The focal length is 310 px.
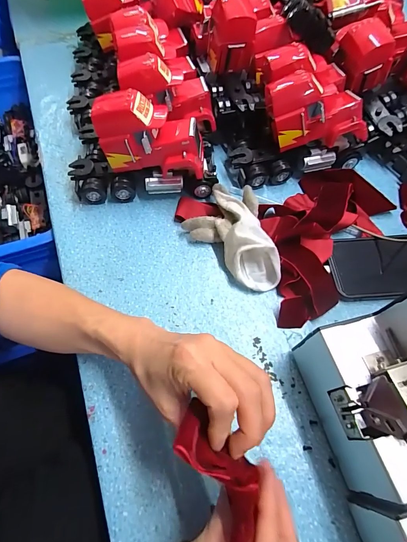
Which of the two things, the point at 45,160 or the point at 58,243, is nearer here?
the point at 58,243

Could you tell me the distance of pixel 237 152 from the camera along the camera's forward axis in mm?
426

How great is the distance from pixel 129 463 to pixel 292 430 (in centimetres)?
15.3

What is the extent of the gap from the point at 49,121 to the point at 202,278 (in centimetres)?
37.2

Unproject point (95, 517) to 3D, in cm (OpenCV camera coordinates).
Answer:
(-11.4, 25.8, 32.8)

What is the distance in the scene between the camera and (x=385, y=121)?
1.471ft

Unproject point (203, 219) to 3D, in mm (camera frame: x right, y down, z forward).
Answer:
(0, -67, 390)

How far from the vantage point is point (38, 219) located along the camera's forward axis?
49.8 centimetres

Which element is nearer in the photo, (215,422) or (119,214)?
(215,422)

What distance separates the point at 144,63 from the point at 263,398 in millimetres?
401

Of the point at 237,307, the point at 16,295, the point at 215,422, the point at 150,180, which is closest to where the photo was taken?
the point at 215,422

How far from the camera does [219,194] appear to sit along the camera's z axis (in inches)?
15.27

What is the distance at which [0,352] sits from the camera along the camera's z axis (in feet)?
2.06

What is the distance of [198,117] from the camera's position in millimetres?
413

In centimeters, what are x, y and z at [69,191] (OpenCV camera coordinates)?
(-18.9, -11.2, 41.8)

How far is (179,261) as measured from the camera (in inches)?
14.96

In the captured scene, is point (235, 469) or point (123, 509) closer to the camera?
point (235, 469)

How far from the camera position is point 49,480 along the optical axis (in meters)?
0.34

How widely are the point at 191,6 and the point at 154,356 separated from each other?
57.5cm

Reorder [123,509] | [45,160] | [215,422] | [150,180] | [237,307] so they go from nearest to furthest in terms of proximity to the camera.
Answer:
[215,422]
[123,509]
[237,307]
[150,180]
[45,160]

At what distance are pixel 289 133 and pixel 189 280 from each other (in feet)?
0.78

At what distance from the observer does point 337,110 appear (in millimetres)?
395

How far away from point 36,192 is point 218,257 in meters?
0.39
